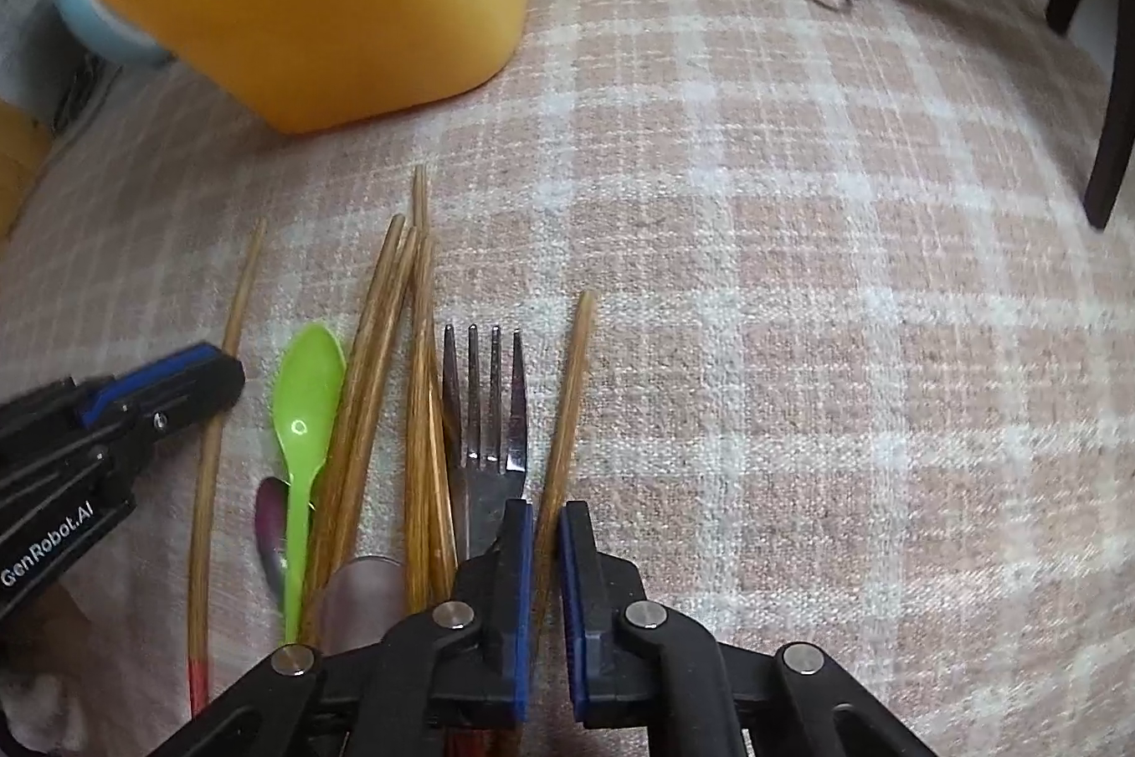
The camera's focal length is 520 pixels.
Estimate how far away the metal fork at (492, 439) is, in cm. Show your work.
Real size ≈ 2.1 cm
Edge pixels: (445, 442), (526, 438)
Apparent size = √((526 − 445)² + (442 − 438)²) = 81 px
Depth = focal length × real size ÷ apparent size = 520 × 2.1 ÷ 81 = 13.5 cm
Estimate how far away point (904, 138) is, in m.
0.126
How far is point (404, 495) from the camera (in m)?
0.142
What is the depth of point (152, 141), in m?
0.238
